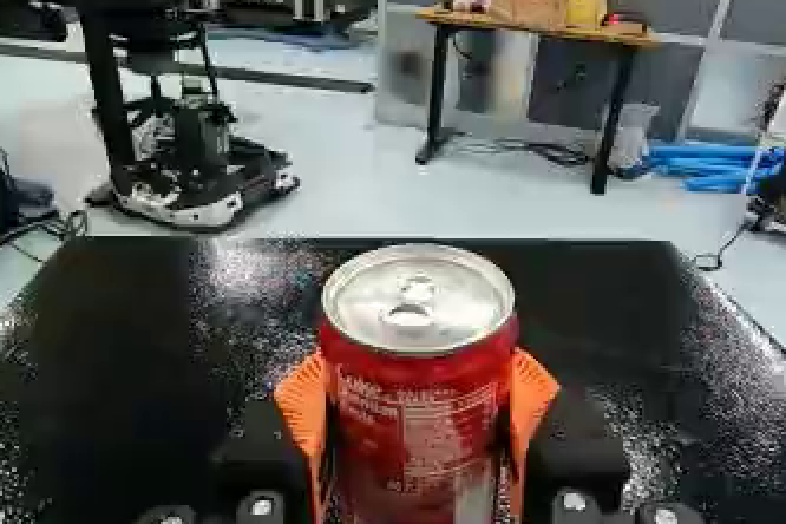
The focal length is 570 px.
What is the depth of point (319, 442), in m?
0.15
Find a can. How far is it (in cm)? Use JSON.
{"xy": [421, 322], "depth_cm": 15.7}
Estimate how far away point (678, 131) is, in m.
3.04
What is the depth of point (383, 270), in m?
0.18
